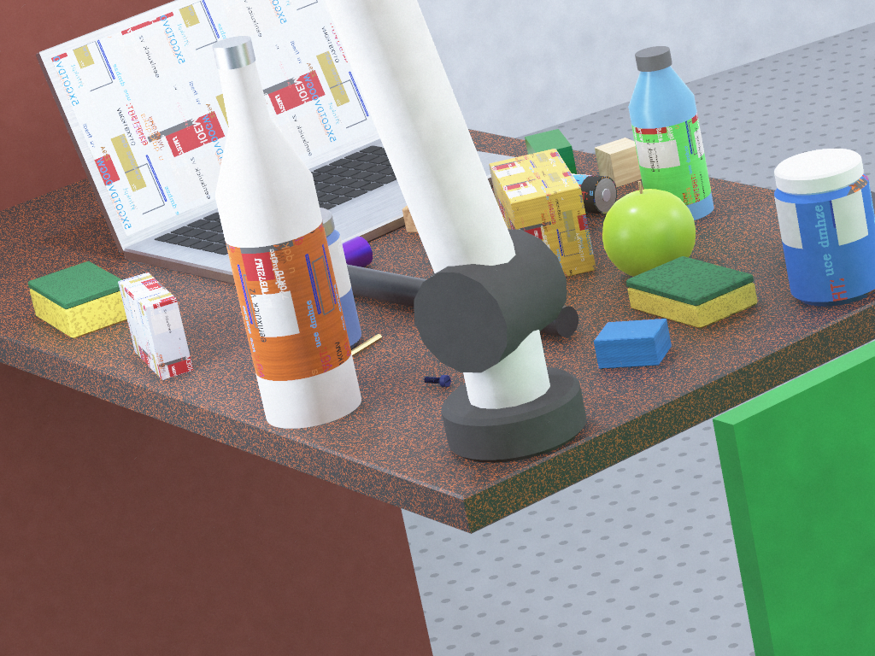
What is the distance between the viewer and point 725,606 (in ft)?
13.200

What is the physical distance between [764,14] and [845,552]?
4.139m

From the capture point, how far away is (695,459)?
175.94 inches

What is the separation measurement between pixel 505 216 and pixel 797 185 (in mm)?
344

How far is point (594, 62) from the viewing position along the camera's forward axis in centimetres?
606.5

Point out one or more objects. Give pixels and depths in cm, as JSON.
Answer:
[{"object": "cube", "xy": [619, 161], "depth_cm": 296.6}, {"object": "sponge", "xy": [691, 291], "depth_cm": 260.2}]

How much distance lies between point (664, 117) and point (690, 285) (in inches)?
9.56

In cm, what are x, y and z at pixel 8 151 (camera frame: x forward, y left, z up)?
(328.2, 42.3, 17.4)

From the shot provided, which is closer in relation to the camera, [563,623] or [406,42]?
[406,42]

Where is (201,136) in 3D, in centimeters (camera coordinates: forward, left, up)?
(311.3, 22.1, 18.0)

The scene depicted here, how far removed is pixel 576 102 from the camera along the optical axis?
6069 millimetres

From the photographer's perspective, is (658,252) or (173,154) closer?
(658,252)

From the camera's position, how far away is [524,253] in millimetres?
2412

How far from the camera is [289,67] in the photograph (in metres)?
3.177

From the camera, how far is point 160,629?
3.480 m

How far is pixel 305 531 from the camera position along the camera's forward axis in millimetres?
3569

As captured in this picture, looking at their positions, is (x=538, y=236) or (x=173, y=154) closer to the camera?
(x=538, y=236)

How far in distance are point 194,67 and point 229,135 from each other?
2.035ft
